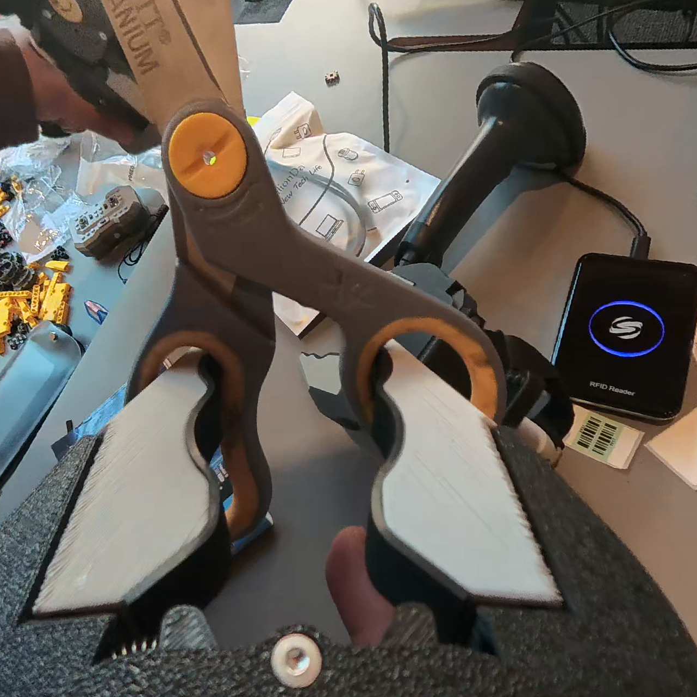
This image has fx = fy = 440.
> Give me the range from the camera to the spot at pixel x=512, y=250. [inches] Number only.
13.9
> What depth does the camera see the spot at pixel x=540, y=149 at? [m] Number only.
0.340
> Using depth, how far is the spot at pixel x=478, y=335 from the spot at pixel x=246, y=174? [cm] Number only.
7.0
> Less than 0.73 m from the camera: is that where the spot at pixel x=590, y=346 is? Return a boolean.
true
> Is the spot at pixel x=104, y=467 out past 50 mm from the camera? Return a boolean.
true
